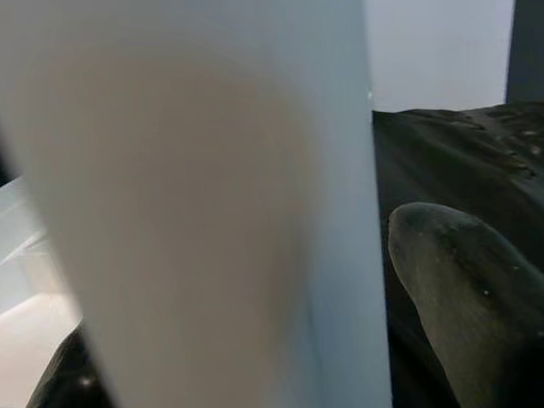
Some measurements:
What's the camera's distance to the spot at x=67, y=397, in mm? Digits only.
61

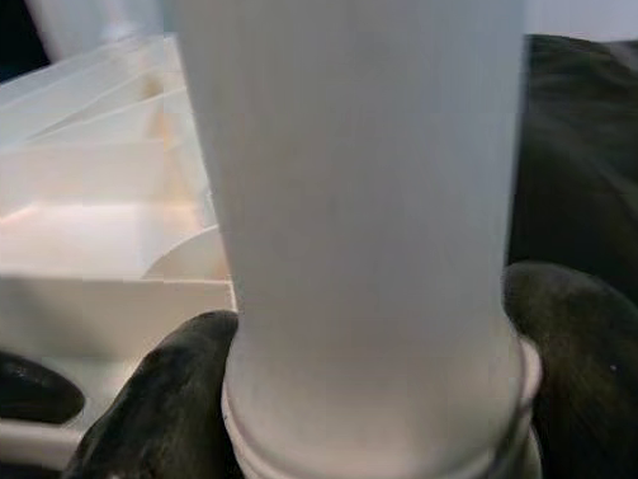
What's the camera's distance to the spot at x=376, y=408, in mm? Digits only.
58

